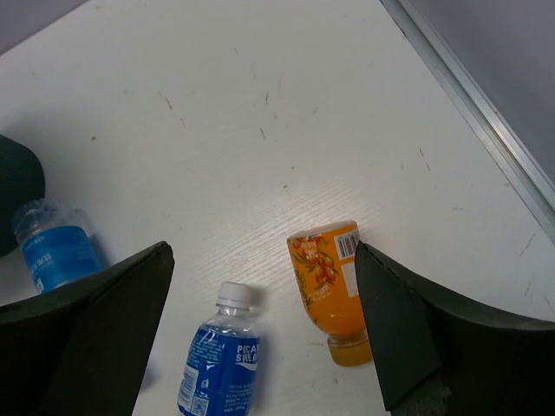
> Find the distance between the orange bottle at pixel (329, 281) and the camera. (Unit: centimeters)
about 26.6 cm
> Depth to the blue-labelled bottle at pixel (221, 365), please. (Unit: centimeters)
about 28.0 cm
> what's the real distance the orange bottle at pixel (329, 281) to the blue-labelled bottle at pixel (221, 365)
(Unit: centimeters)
about 11.4 cm
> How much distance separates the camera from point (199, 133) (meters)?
about 0.401 m
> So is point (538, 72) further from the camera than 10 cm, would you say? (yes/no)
yes
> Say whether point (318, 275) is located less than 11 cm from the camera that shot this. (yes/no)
no
